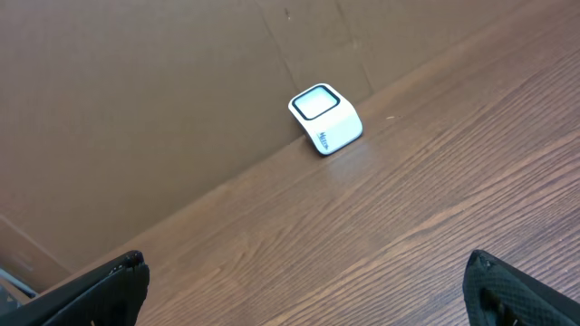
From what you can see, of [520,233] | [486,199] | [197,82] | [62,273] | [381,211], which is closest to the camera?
[520,233]

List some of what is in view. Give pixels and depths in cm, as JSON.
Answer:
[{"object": "scanner", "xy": [325, 118], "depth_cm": 49.9}]

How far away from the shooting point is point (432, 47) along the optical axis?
0.644 metres

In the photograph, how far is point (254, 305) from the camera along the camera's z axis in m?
0.323

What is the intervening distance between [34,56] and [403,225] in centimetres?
63.6

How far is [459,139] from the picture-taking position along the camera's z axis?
0.386m

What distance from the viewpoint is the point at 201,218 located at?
1.807 ft

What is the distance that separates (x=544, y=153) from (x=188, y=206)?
23.11 inches

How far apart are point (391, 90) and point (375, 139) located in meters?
0.186

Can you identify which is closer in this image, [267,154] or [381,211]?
[381,211]

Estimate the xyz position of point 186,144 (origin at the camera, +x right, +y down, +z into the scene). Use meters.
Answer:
(-0.217, -0.041, 0.609)

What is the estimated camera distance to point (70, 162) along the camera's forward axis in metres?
0.574

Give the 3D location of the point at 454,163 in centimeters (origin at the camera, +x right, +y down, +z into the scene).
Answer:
(19.7, -0.1, 35.4)

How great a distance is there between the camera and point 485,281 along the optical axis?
8.3 cm

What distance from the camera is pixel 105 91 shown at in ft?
1.763

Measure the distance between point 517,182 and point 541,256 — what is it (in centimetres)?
8.9

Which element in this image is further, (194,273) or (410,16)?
(410,16)

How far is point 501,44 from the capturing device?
54.5 centimetres
